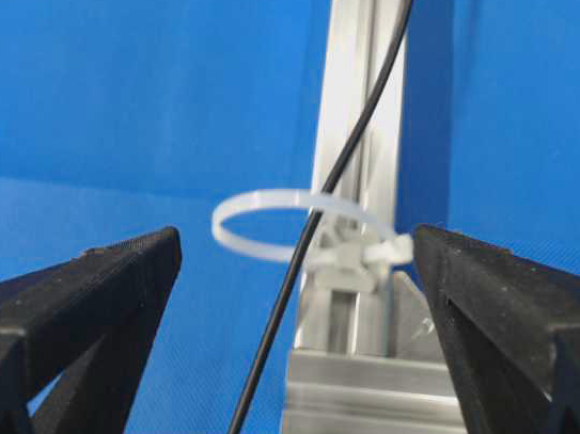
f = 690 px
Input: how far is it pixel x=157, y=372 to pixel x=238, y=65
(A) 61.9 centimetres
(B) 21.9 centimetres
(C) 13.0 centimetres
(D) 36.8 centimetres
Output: C
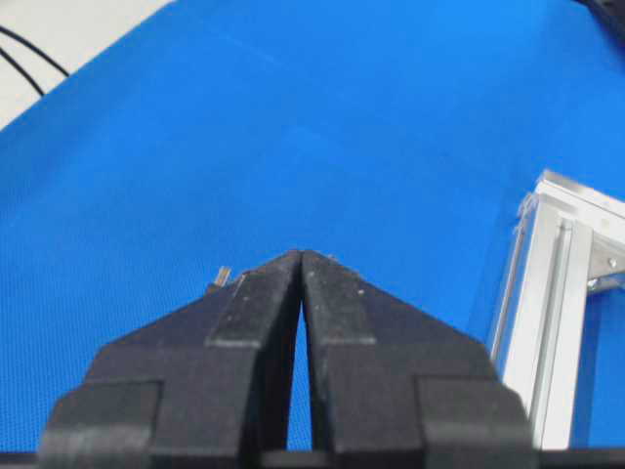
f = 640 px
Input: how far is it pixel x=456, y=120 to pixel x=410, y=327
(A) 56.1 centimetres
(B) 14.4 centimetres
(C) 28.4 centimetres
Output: C
